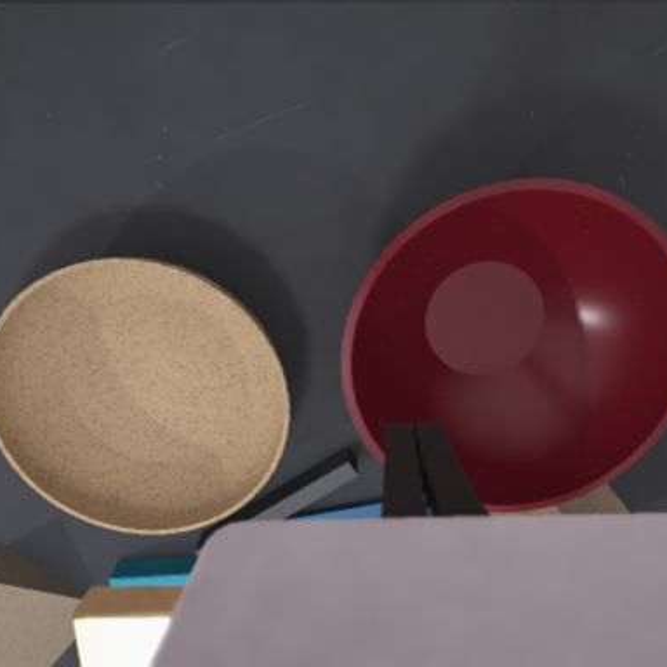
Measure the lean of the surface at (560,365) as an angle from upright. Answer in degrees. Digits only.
47
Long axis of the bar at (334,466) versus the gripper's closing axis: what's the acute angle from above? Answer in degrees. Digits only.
31
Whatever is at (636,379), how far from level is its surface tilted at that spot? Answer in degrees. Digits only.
64
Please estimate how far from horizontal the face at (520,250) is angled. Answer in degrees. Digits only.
41
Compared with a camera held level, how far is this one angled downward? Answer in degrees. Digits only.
71
